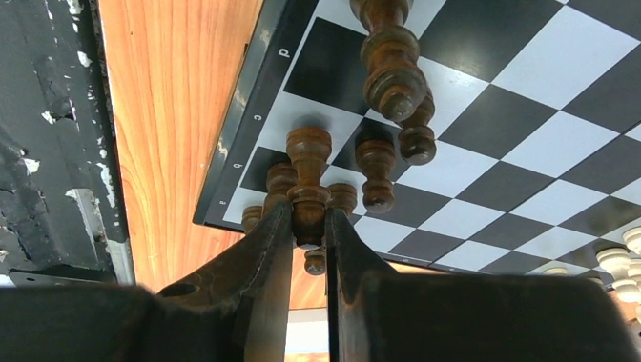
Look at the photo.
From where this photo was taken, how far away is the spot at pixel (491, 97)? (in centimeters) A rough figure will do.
14 centimeters from the camera.

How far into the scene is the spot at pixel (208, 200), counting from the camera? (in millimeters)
Depth: 200 millimeters.

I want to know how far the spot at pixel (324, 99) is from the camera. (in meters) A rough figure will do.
About 0.14 meters from the camera.

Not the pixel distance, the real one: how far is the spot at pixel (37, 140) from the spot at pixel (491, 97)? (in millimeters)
About 198 millimeters, straight-line.

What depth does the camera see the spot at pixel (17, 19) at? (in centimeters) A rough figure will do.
14 centimeters, roughly.

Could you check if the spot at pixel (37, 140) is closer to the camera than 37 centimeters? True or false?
true

